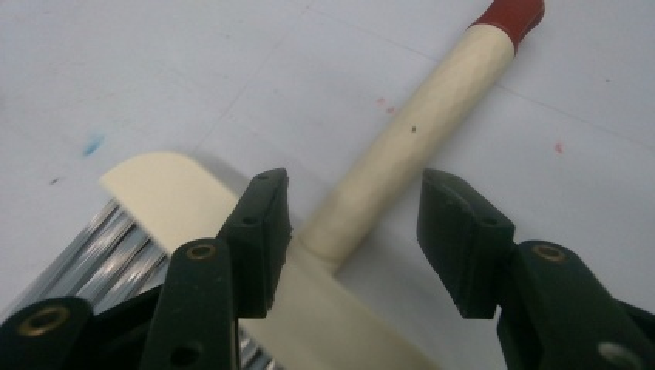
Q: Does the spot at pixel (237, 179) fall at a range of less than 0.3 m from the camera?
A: Yes
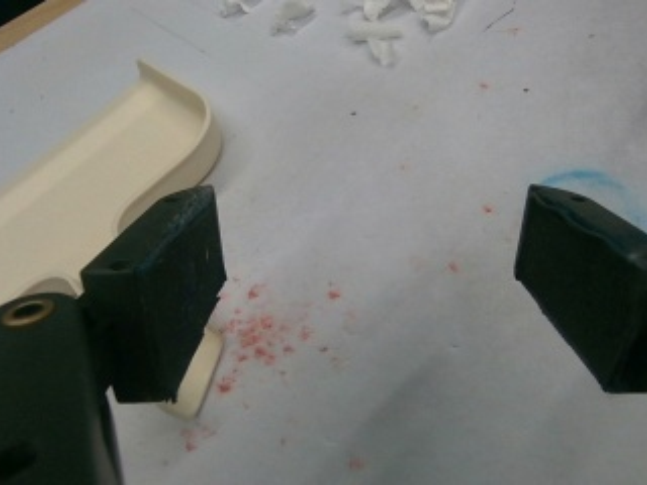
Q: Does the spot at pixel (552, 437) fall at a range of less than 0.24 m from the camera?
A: Yes
